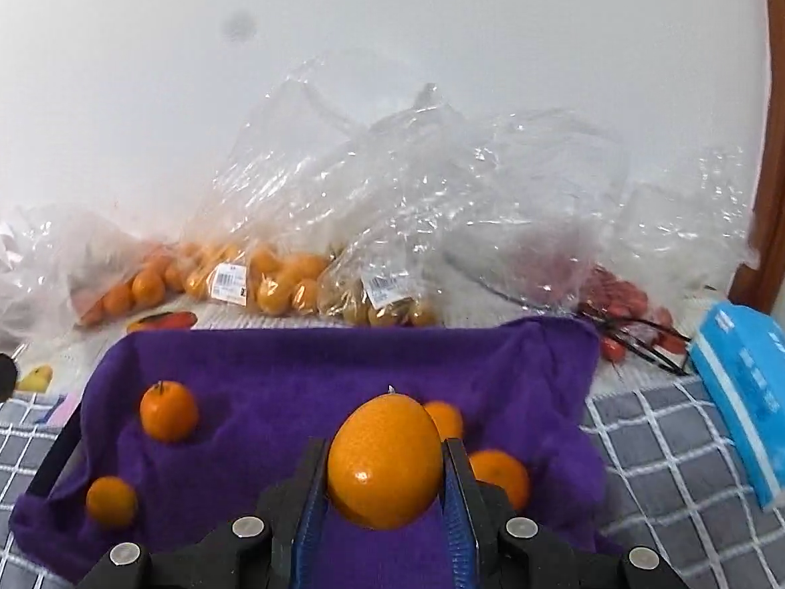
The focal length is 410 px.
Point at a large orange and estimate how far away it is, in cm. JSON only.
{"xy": [386, 462], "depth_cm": 9.9}
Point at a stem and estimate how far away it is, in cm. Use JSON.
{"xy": [160, 387], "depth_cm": 24.7}
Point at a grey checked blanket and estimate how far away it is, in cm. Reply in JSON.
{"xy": [712, 492], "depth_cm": 18.7}
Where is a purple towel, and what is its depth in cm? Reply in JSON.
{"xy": [311, 371], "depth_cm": 30.5}
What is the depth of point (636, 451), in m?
0.231
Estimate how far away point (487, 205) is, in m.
0.291
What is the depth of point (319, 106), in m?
0.292
